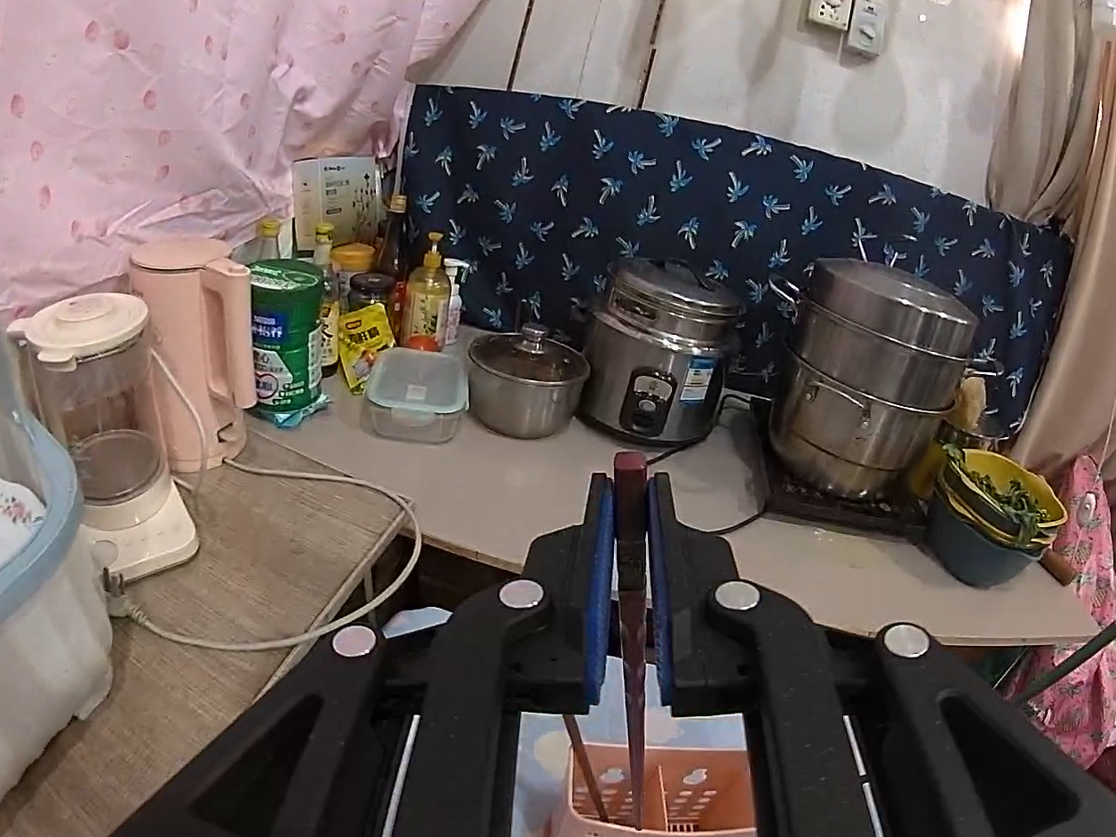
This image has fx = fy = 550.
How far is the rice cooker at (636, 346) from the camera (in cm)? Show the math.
True span: about 22.6 cm
Edge pixels: (586, 337), (728, 365)
Apparent span = sqrt((728 - 586)^2 + (365 - 337)^2) = 145 px
Distance = focal length * true span / apparent span = 550 * 22.6 / 145 = 85.7 cm
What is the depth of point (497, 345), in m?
0.822
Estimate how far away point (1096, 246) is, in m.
0.792
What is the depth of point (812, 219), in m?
0.982
